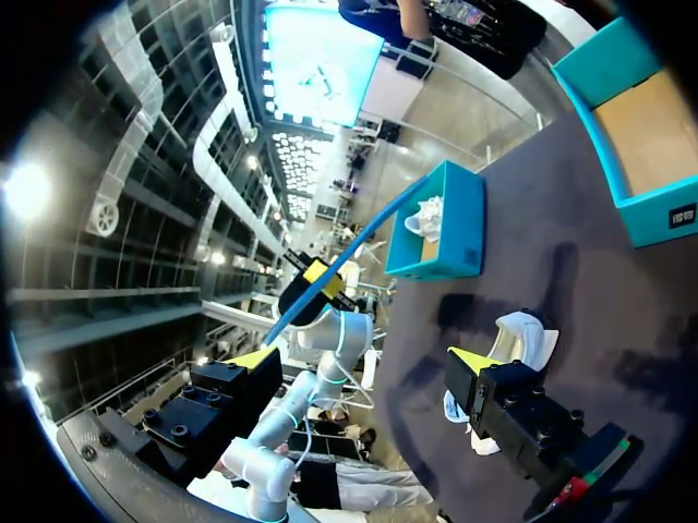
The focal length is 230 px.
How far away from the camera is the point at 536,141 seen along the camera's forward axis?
0.379 m

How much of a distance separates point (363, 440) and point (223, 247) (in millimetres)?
6096

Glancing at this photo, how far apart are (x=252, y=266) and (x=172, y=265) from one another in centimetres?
303.7

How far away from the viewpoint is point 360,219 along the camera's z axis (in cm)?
622.8

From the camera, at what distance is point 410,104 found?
4.558m

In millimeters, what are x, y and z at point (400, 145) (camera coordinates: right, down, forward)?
(832, -2810, 4690)

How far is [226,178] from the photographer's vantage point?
15.843 ft

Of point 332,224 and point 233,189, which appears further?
point 332,224

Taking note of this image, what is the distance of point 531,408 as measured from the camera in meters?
0.049

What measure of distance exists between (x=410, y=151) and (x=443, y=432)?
443.7 centimetres

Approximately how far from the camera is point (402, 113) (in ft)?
16.022

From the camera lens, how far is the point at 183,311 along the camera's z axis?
429.3cm

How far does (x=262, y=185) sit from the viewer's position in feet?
22.122

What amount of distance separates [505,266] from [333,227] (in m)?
6.578

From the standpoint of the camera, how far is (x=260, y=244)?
699.4 centimetres

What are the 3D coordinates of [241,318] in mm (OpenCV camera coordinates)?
(-3300, 1363, 5446)

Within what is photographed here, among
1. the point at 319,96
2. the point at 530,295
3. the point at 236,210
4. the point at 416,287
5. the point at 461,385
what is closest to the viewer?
the point at 461,385

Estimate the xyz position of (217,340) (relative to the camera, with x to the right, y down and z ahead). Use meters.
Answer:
(-4.662, 2.303, 5.959)

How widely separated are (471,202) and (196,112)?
5.528 meters

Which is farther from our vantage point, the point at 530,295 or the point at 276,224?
the point at 276,224

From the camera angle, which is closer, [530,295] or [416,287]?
[530,295]

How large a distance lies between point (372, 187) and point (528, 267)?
612.4cm

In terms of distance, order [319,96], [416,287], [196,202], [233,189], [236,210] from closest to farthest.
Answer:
[416,287] < [319,96] < [196,202] < [233,189] < [236,210]
